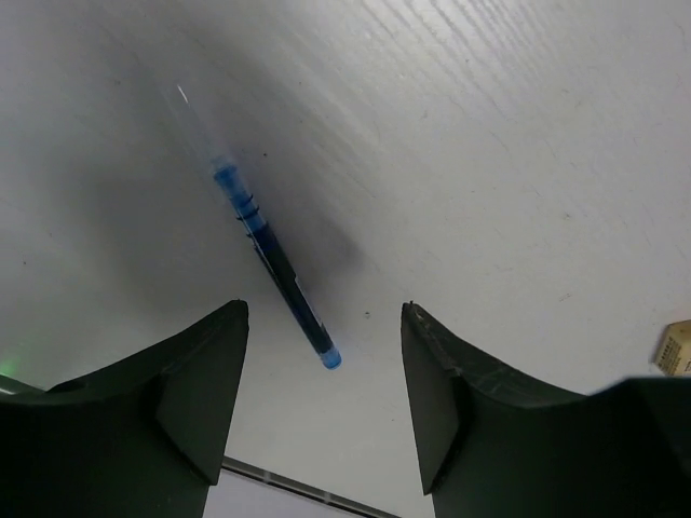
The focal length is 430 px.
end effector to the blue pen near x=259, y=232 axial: 1.2 inches
